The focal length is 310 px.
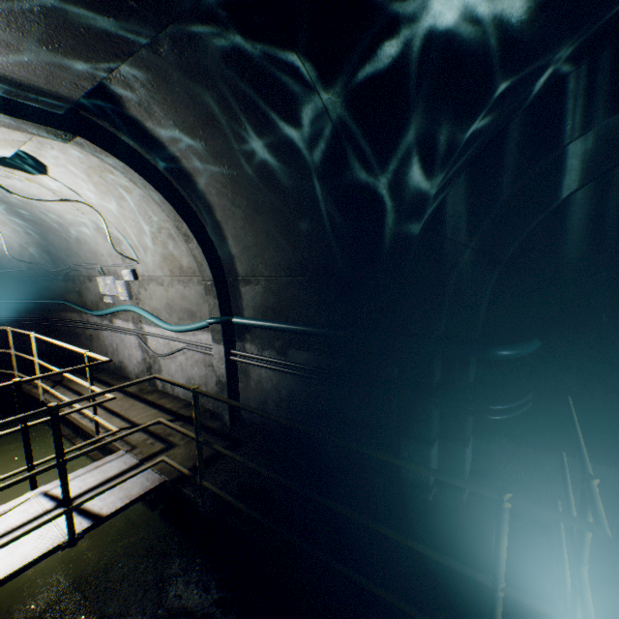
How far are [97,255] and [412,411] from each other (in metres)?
6.64

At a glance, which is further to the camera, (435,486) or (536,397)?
(435,486)

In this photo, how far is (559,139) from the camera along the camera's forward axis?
2.21 m

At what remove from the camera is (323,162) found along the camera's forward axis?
265cm

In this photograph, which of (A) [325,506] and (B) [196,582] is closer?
(A) [325,506]

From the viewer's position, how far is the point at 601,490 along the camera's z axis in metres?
2.69

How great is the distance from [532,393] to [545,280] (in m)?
1.04

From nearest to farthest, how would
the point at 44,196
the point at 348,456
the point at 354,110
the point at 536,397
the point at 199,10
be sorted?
1. the point at 199,10
2. the point at 354,110
3. the point at 536,397
4. the point at 348,456
5. the point at 44,196

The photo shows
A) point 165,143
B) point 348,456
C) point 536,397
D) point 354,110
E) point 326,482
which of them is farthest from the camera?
point 348,456

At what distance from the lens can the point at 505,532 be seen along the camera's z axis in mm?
1536

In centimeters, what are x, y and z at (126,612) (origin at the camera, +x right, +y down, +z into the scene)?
(-181, 300, 306)

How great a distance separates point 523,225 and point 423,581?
287cm

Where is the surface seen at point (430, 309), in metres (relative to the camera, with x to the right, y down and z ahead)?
(1.12, 0.00, 2.87)

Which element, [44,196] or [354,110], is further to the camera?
[44,196]

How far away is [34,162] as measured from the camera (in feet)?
13.4

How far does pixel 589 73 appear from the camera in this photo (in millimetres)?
2070

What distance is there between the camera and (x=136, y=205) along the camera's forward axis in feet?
14.4

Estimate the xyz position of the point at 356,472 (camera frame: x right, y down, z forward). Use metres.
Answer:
(0.54, 1.88, 3.56)

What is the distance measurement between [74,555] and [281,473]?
2691mm

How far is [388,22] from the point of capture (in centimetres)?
168

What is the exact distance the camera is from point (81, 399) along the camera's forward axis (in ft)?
9.13

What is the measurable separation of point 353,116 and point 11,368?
32.7 ft

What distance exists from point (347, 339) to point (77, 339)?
774cm
